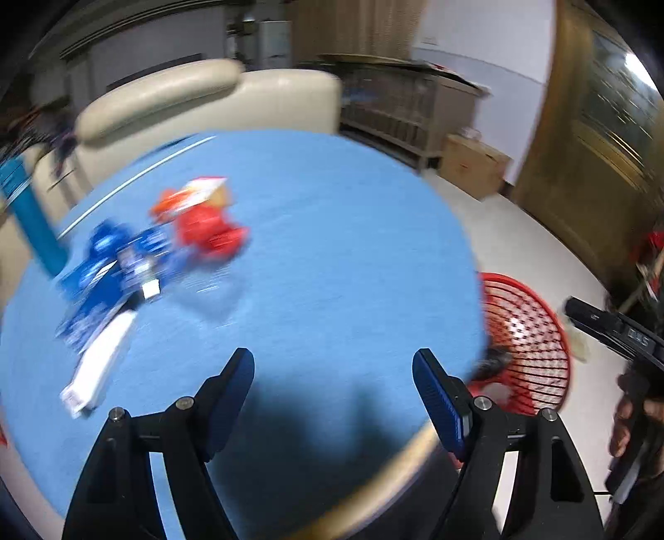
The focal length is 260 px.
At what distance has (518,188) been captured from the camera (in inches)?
64.95

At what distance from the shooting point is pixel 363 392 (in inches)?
7.17

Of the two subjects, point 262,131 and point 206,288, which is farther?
point 262,131

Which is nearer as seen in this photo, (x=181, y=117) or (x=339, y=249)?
(x=339, y=249)

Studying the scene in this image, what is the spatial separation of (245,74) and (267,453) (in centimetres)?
92.0

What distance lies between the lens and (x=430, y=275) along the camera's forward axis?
265 mm

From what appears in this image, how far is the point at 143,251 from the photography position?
226 millimetres

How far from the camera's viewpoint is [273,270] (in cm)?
25.9

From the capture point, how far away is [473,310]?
0.237 meters

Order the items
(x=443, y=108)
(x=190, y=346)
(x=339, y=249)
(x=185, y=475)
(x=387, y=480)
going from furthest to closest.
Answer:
1. (x=443, y=108)
2. (x=339, y=249)
3. (x=190, y=346)
4. (x=387, y=480)
5. (x=185, y=475)

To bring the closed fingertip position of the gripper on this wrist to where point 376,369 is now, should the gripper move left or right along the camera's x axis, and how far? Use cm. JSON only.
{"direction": "right", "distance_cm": 3.6}

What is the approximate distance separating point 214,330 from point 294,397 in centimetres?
9.3

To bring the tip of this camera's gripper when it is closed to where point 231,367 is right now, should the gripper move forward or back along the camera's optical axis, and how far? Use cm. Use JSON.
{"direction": "back", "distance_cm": 4.1}

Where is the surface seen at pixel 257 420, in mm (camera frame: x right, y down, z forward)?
(-54, 99, 163)

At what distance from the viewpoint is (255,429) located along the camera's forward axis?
0.158m

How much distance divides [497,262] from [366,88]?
1.770 metres

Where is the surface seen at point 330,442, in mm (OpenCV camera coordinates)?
(-1, 111, 156)

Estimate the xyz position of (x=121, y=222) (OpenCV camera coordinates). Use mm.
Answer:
(-360, -108, 320)

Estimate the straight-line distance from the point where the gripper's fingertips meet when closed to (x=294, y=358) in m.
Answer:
0.077

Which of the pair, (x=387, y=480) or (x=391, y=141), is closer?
(x=387, y=480)

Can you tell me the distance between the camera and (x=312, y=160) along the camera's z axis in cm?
45.0

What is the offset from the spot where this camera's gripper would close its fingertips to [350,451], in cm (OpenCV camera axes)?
(1.3, 8.2, 2.2)

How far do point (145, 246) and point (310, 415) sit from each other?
24.6 centimetres

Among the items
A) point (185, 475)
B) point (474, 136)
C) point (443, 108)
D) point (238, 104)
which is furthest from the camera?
point (474, 136)

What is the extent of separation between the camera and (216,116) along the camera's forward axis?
58.2cm

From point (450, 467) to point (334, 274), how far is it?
0.689 ft

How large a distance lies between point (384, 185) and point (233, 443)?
1.322 ft
